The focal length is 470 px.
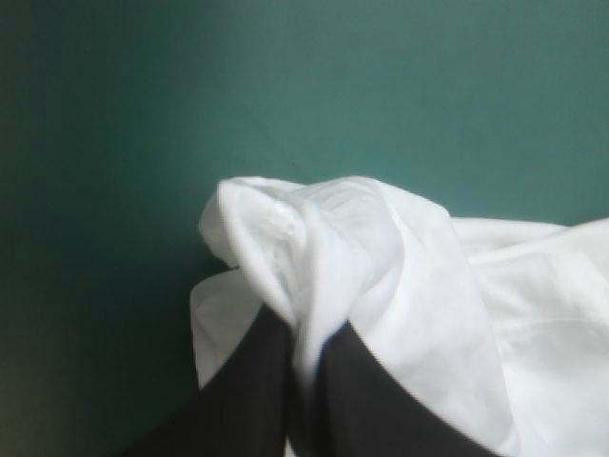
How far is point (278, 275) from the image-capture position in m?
0.11

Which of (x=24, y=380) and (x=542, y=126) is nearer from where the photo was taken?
(x=24, y=380)

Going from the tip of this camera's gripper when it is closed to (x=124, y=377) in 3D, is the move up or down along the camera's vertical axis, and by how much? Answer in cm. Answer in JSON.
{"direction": "down", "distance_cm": 3.9}

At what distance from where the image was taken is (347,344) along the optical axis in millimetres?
91

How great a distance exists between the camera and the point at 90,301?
0.643ft

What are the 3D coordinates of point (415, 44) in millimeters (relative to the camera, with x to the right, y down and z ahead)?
(59, -83, 244)

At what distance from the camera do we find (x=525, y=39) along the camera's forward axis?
0.26 m

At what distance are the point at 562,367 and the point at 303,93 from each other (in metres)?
0.16

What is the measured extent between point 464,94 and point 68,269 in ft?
0.68

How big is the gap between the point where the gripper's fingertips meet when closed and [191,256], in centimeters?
9.9

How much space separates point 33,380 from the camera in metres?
0.19

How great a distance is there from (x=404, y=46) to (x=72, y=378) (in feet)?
0.70

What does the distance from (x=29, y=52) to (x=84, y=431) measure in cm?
16.0

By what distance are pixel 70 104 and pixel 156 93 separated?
1.41 inches

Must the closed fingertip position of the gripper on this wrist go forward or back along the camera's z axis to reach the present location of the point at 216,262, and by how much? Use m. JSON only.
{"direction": "forward", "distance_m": 0.086}

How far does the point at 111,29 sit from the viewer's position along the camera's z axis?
214 mm

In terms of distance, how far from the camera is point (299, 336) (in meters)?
0.10

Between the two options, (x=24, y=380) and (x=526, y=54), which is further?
(x=526, y=54)

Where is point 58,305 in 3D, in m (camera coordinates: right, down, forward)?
(-0.099, 0.041, 0.193)

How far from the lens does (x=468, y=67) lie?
9.87 inches

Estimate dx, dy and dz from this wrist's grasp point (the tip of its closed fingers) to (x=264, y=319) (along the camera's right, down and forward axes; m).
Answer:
(-0.009, -0.007, -0.019)

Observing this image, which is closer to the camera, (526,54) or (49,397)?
(49,397)

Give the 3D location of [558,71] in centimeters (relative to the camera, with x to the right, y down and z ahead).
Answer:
(13.8, -7.2, 25.6)

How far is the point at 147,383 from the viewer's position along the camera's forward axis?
195mm

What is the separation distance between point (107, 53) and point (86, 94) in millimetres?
21
